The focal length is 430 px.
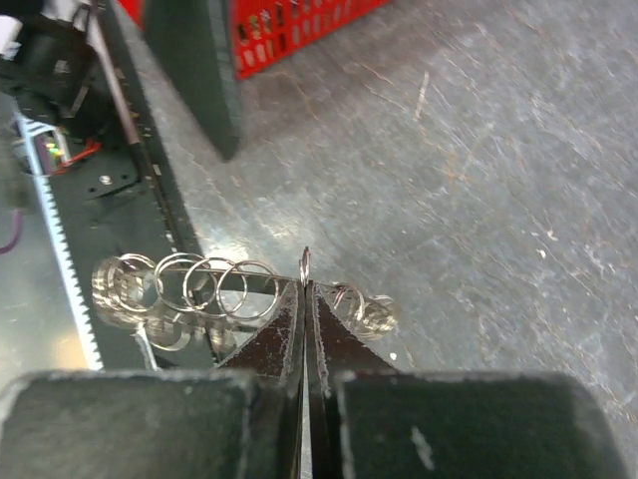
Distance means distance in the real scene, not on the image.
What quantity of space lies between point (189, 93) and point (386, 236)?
36.0cm

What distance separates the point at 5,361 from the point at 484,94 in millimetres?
629

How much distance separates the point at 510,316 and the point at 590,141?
0.236 metres

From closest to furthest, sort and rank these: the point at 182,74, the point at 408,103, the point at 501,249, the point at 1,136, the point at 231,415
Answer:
1. the point at 231,415
2. the point at 1,136
3. the point at 182,74
4. the point at 501,249
5. the point at 408,103

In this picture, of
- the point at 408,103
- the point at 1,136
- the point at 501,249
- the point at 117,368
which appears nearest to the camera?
the point at 1,136

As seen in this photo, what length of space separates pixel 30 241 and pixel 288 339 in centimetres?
50.8

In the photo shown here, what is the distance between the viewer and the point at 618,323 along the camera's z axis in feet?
1.528

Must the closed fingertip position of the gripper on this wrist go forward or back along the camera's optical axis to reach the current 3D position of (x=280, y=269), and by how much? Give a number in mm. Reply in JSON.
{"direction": "forward", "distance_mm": 330}

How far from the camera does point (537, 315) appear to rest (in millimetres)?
468

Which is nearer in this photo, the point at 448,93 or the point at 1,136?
the point at 1,136

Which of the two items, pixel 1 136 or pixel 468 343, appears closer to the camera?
pixel 1 136

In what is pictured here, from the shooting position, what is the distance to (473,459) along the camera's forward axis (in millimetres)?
30

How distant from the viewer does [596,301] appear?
471 mm

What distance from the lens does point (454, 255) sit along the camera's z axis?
482 millimetres

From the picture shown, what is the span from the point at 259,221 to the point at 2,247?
29.5cm

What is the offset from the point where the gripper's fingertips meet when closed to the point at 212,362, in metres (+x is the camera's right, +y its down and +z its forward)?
(-0.109, 0.114, 0.307)

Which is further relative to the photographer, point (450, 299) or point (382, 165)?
point (382, 165)

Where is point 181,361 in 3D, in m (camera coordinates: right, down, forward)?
(-0.147, 0.131, 0.456)

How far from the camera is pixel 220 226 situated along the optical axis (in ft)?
1.611

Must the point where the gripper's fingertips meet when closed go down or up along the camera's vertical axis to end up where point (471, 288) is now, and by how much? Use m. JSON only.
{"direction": "down", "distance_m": 0.036}

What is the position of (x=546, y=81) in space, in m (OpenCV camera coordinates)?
(0.280, -0.195, 0.530)

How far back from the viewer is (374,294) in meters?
0.473

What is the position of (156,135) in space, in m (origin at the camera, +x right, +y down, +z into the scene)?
(-0.198, -0.126, 0.516)

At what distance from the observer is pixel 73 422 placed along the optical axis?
0.102 ft

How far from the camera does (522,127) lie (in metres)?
0.517

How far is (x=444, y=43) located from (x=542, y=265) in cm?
29.7

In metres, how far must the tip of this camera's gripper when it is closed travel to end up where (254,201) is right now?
0.360
